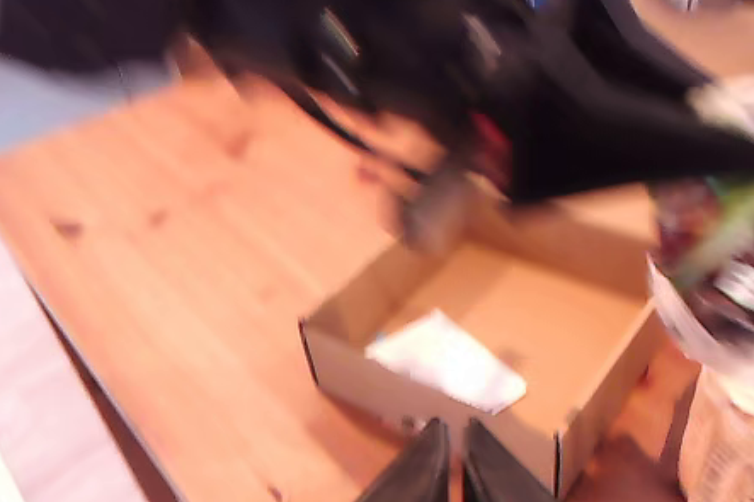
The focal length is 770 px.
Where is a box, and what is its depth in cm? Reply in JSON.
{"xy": [545, 285], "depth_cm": 62.3}
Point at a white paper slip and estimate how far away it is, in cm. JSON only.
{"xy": [433, 349], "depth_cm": 57.4}
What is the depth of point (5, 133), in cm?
209.0
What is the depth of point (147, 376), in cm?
58.2
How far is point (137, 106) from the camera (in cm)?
93.3
